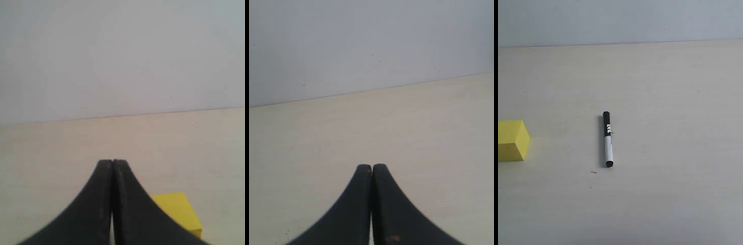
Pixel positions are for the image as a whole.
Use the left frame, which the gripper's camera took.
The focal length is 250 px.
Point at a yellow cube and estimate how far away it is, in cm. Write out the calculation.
Pixel: (180, 212)
Opposite edges: (165, 194), (202, 231)
Size in pixels = √((202 − 165)² + (231 − 194)²) = 52 px
Physical size ≈ 6.3 cm
Depth = focal length × physical size ÷ size in pixels = 250 × 6.3 ÷ 52 = 30.3 cm
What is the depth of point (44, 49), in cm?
61.4
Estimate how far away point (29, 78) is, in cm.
64.5
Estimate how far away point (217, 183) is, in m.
0.43
